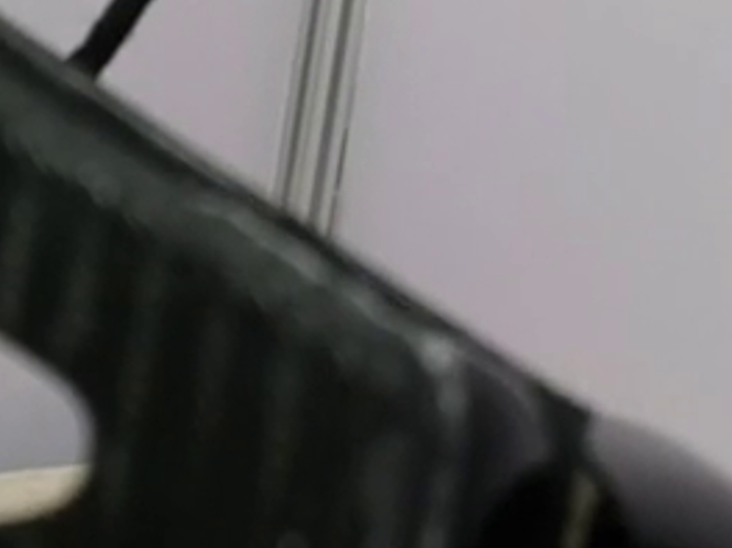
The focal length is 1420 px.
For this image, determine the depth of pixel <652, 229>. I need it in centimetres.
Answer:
75.4 centimetres
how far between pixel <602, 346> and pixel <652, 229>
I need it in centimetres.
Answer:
7.4 centimetres
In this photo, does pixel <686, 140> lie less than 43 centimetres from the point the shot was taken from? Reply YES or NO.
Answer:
NO
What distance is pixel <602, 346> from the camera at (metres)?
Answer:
0.784 metres
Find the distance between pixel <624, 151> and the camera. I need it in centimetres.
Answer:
76.6 centimetres
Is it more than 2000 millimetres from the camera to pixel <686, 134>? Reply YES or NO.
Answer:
NO
